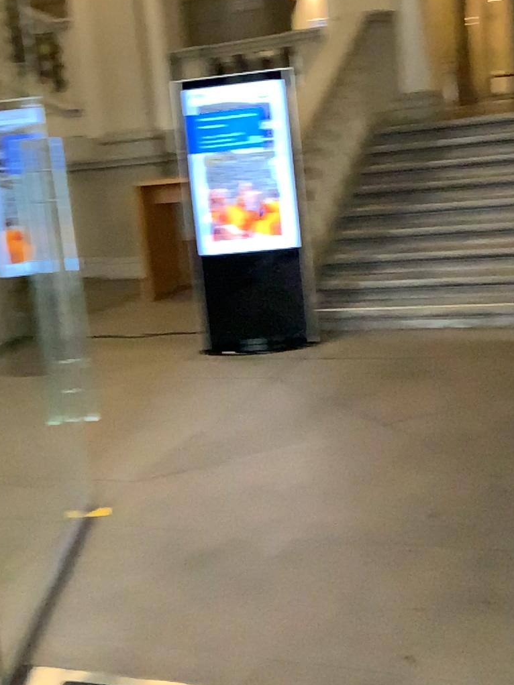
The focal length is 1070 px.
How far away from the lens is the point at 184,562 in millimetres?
3777

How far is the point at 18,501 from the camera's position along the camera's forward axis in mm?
4546

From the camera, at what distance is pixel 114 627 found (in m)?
3.34

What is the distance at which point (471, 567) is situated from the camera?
352cm

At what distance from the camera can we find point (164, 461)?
4.93 m

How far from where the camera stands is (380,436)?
493cm

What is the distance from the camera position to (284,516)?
13.5 feet
